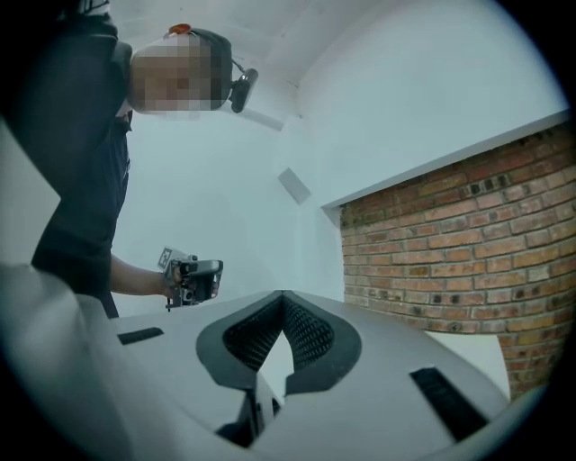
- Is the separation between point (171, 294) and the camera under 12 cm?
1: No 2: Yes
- 1
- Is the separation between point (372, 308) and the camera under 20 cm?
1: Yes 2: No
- 2
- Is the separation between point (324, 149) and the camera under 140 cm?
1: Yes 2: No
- 1
